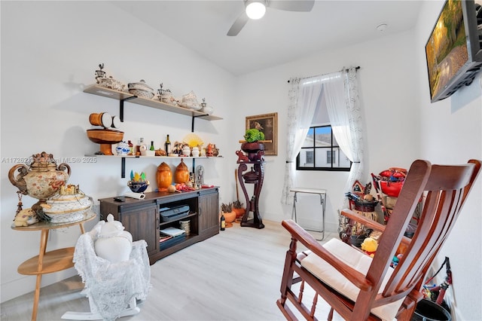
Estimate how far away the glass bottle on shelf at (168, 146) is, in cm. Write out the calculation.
Edge pixels: (167, 134), (168, 156)
True span ≈ 31.4 cm
Span in pixels = √((168 − 167)² + (156 − 134)²) = 22 px
Focal length ≈ 200 px
Distance from the camera = focal length × true span / span in pixels = 200 × 31.4 / 22 = 285.5 cm
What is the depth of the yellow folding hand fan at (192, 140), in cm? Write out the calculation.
Edge pixels: (183, 142), (203, 142)
True span ≈ 32.3 cm
Span in pixels = 203 − 183 = 20 px
Distance from the camera = focal length × true span / span in pixels = 200 × 32.3 / 20 = 323.0 cm
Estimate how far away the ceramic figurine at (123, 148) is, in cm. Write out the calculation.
Edge pixels: (115, 148), (130, 148)
True span ≈ 16.3 cm
Span in pixels = 130 − 115 = 15 px
Distance from the camera = focal length × true span / span in pixels = 200 × 16.3 / 15 = 217.3 cm
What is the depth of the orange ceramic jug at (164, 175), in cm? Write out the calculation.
Edge pixels: (164, 162), (163, 192)
True span ≈ 40.8 cm
Span in pixels = √((164 − 163)² + (192 − 162)²) = 30 px
Distance from the camera = focal length × true span / span in pixels = 200 × 40.8 / 30 = 272.0 cm
